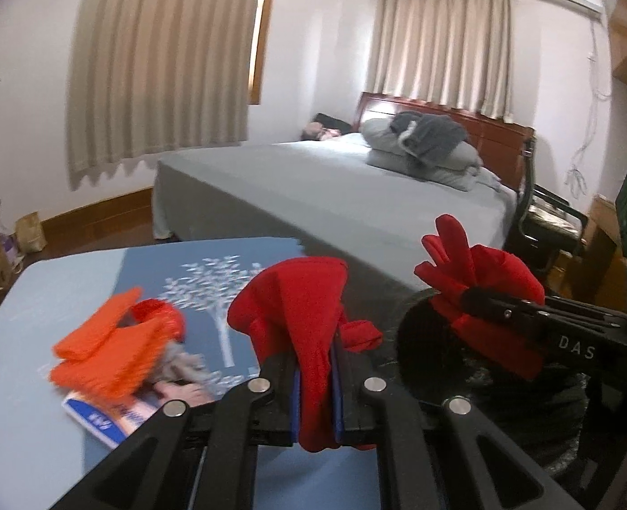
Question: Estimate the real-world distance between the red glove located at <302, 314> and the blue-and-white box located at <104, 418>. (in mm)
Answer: 211

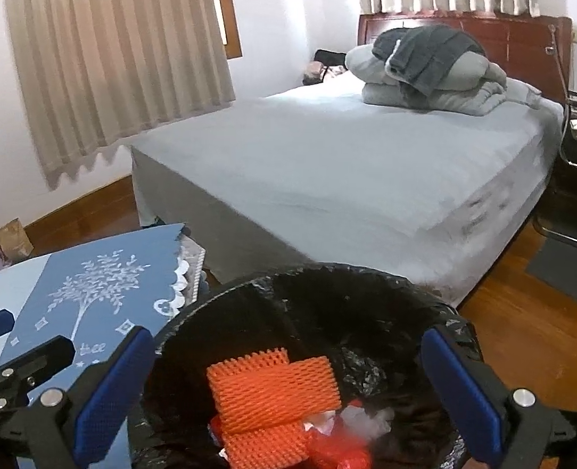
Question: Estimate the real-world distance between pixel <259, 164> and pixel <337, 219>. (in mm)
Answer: 398

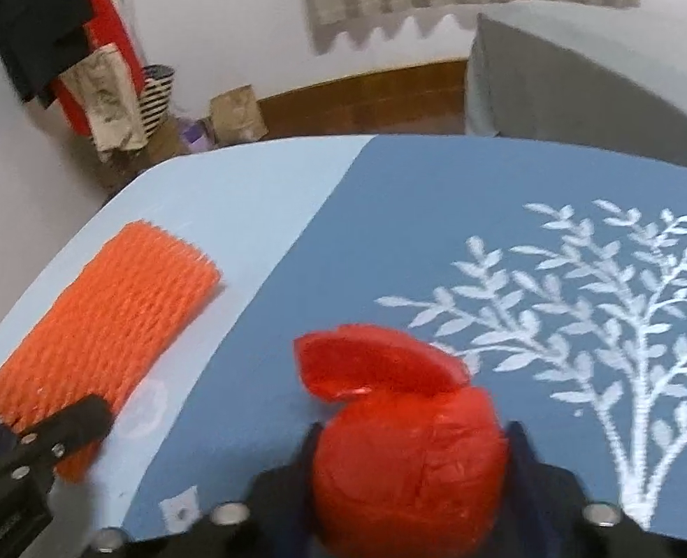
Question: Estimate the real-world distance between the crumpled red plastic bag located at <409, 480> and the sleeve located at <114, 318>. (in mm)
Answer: 161

